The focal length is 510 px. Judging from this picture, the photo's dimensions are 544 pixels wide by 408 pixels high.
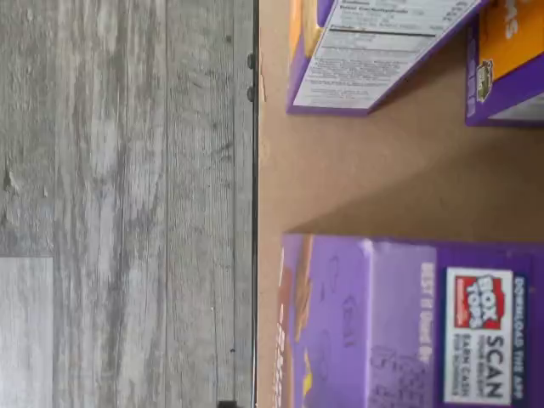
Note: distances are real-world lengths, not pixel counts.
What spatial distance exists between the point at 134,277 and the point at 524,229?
25.3 centimetres

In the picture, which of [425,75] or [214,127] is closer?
[425,75]

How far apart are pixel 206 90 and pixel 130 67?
0.179ft

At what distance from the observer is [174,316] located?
0.358 m

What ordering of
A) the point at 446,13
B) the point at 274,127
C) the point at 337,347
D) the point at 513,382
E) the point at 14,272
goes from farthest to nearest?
1. the point at 14,272
2. the point at 274,127
3. the point at 446,13
4. the point at 337,347
5. the point at 513,382

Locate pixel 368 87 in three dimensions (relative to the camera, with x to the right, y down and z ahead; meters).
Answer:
(0.042, -0.058, 0.239)

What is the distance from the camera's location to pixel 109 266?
0.356 metres

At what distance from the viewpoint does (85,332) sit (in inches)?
13.90

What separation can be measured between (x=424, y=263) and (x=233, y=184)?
27.6cm

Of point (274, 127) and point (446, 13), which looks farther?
point (274, 127)

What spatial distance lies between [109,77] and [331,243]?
0.281 m

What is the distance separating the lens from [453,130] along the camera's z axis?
303 mm

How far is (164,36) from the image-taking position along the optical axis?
14.31 inches

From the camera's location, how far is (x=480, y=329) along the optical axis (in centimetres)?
9.6

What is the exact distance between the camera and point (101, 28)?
360 millimetres

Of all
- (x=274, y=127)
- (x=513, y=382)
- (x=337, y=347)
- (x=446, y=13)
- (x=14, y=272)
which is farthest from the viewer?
(x=14, y=272)

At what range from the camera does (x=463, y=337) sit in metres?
0.096

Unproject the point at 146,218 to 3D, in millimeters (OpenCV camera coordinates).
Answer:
(-93, 3, 359)

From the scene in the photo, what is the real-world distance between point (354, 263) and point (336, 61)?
0.392 ft

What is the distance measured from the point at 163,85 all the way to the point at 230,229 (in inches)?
4.42

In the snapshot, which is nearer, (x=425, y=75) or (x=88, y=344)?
(x=425, y=75)

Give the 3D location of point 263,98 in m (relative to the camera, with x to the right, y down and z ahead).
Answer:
(-0.009, -0.067, 0.299)

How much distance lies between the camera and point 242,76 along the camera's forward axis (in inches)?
14.45
